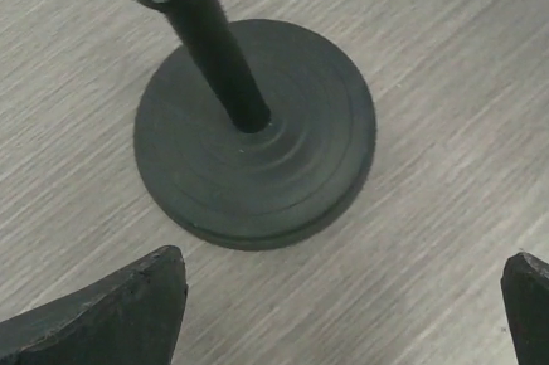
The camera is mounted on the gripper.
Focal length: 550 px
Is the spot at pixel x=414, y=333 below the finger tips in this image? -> yes
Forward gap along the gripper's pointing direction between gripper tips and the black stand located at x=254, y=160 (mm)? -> 86 mm
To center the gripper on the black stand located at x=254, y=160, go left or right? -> left
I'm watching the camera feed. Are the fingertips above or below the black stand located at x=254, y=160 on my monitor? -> below
